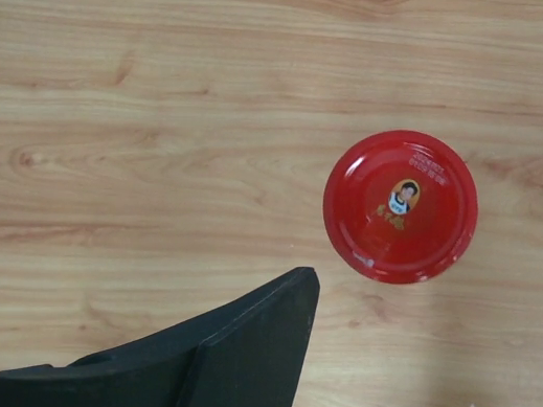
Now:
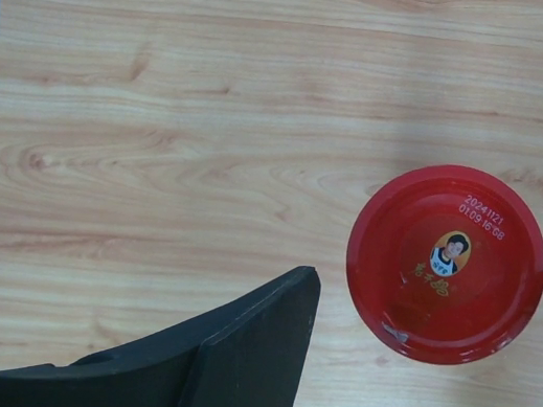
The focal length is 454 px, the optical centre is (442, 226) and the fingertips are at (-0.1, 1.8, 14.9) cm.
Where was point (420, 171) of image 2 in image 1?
[375, 136]
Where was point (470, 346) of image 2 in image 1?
[423, 269]
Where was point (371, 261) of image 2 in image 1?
[342, 209]
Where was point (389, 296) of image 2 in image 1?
[357, 234]
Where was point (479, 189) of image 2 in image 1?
[425, 148]
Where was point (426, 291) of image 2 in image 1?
[386, 226]
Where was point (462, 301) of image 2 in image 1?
[415, 232]
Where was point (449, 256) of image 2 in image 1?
[403, 198]
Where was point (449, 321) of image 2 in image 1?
[406, 248]
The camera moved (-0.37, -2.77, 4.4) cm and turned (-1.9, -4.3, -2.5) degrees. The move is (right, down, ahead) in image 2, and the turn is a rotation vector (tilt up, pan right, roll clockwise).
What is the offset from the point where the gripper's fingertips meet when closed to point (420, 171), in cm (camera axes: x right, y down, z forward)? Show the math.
Same point in image 1: (375, 136)
Lens distortion: small
With the camera's turn undone = (375, 136) rotated by (1.9, 4.3, 2.5) degrees = (413, 119)
Disparity in y = 119 - 171 = -52 px
Pixels from centre = 119 - 226 = -107 px
Depth = (focal length * move down - pixels from centre * move ahead) / disparity = (454 * (-2.77) - (-107) * 4.4) / (-52) = (-1257.58 - (-470.8)) / (-52) = -786.78 / (-52) = 15.1 cm
Right of the camera = (x - centre x) * depth / focal length = (420 - 442) * 15.1 / 454 = -0.7 cm
Down from the camera = (y - centre y) * depth / focal length = (171 - 226) * 15.1 / 454 = -1.8 cm
Offset = (right, down, depth) - fingertips = (-0.7, -1.8, 15.1) - (-0.1, 1.8, 14.9) = (-0.6, -3.6, 0.2) cm
Is that point where the fingertips would close? no
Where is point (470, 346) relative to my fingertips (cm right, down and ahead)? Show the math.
Same point in image 1: (423, 269)
Lens distortion: small
With the camera's turn undone = (423, 269) rotated by (1.9, 4.3, 2.5) degrees = (456, 254)
Disparity in y = 254 - 346 = -92 px
Pixels from centre = 254 - 226 = 28 px
Depth = (focal length * move down - pixels from centre * move ahead) / disparity = (454 * (-2.77) - 28 * 4.4) / (-92) = (-1257.58 - 123.2) / (-92) = -1380.78 / (-92) = 15.0 cm
Right of the camera = (x - centre x) * depth / focal length = (470 - 442) * 15.0 / 454 = 0.9 cm
Down from the camera = (y - centre y) * depth / focal length = (346 - 226) * 15.0 / 454 = 4.0 cm
Offset = (right, down, depth) - fingertips = (0.9, 4.0, 15.0) - (-0.1, 1.8, 14.9) = (1.0, 2.2, 0.1) cm
Is that point where the fingertips would close? maybe
